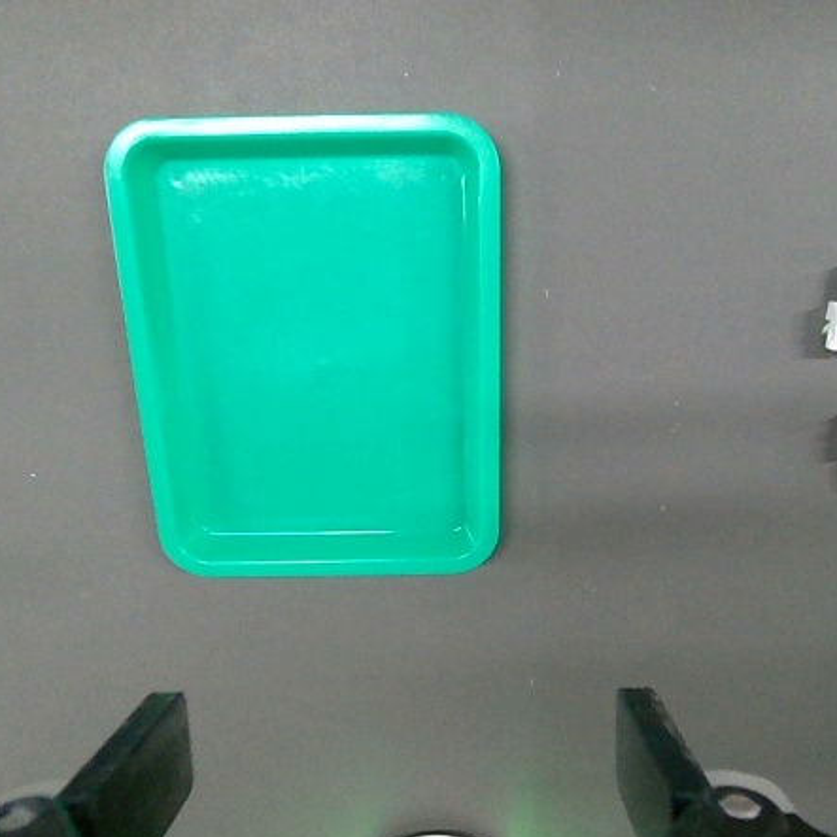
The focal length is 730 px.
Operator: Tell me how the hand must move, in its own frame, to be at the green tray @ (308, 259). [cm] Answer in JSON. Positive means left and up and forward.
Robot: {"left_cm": 9.4, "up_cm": 17.6, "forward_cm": 38.2}
